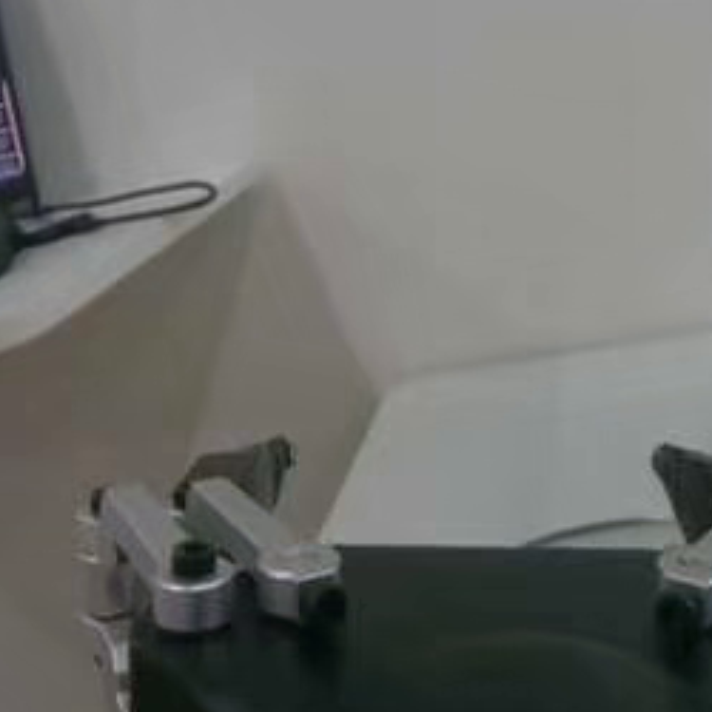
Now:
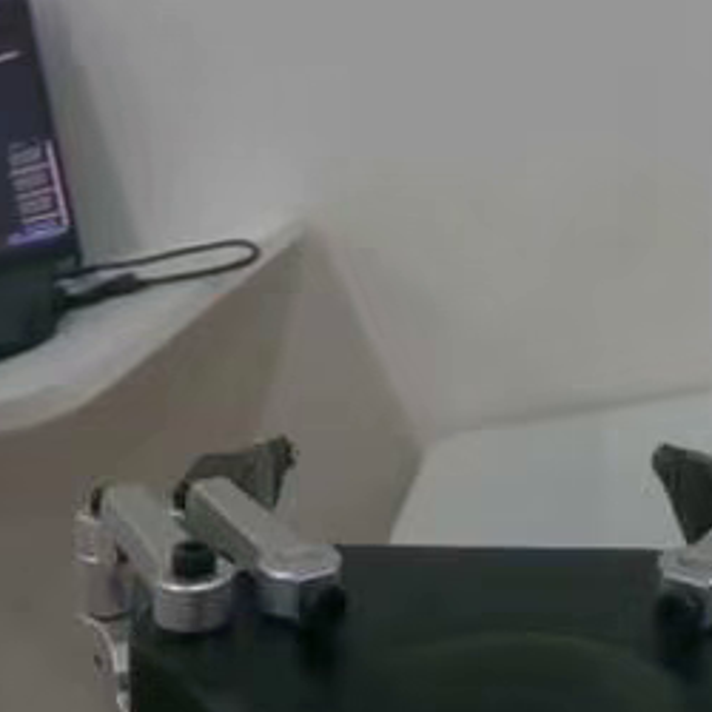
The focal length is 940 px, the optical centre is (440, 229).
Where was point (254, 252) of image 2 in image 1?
[212, 193]
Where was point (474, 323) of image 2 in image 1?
[430, 269]
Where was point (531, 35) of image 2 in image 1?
out of view
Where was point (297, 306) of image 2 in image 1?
[255, 250]
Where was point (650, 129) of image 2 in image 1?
[606, 79]
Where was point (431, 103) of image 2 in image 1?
[390, 50]
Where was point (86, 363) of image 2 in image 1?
[41, 296]
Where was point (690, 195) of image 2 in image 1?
[644, 144]
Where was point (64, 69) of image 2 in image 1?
[19, 9]
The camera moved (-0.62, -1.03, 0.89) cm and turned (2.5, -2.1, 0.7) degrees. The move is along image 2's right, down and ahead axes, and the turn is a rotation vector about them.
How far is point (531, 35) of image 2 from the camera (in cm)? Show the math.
Same point in image 1: out of view, so can't triangulate
Depth ≈ 69.6 cm
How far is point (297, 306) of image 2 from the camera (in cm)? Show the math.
Same point in image 1: (255, 250)
Lens distortion: small
Corrected for the turn = (255, 250) rotated by (-2.5, 2.1, -0.7) degrees = (291, 293)
Parallax in y = 293 - 306 = -13 px
Pixels from centre = 293 - 229 = 64 px
Depth = (focal length · move down - pixels from centre · move ahead) / parallax = (940 · (-1.03) - 64 · 0.89) / (-13) = (-968.2 - 56.96) / (-13) = -1025.16 / (-13) = 78.9 cm
